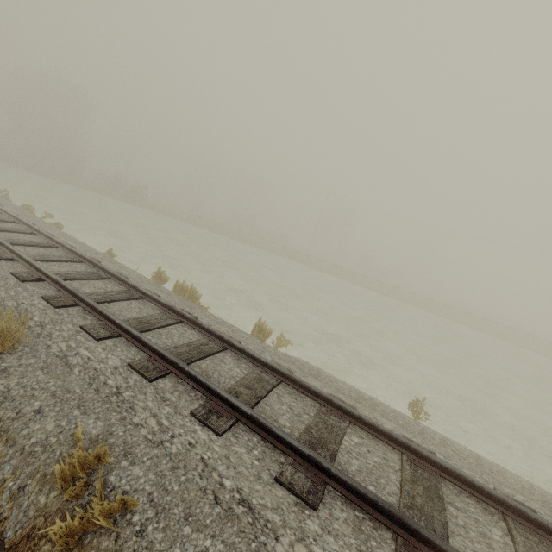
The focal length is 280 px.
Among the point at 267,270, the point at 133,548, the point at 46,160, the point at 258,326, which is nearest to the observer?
the point at 133,548

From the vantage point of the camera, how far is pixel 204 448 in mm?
3457

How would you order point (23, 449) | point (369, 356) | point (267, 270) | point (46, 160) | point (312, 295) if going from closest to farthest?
point (23, 449) < point (369, 356) < point (312, 295) < point (267, 270) < point (46, 160)

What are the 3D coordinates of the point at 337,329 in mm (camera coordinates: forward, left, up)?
(14766, -3299, -2838)

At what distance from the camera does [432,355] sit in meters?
15.3

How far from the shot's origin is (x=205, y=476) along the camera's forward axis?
3186 mm

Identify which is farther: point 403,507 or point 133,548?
point 403,507

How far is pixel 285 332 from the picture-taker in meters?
11.8

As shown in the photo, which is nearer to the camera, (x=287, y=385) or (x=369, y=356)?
(x=287, y=385)

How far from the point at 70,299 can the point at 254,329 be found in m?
4.40

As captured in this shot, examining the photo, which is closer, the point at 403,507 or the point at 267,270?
the point at 403,507

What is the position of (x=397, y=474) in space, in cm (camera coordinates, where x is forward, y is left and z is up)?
(403, -177, -290)

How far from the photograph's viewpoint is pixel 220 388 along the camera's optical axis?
168 inches

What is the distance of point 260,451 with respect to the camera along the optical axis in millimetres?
3646

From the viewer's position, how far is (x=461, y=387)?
1208 cm

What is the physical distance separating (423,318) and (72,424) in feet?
93.8

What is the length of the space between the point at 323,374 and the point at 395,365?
712cm

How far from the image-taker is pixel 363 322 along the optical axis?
1777cm

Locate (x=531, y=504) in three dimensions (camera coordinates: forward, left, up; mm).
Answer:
(4348, -4028, -3607)

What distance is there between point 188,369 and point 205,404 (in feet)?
2.21
